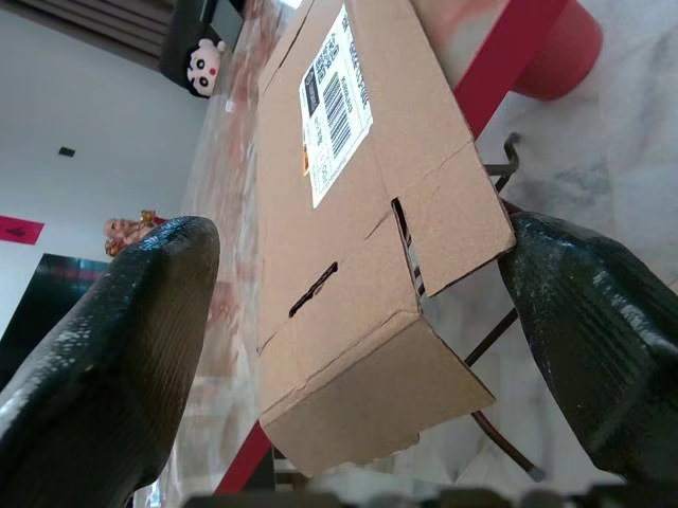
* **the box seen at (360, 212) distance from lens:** 133 mm.
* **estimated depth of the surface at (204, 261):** 88 mm.
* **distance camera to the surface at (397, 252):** 106 mm.
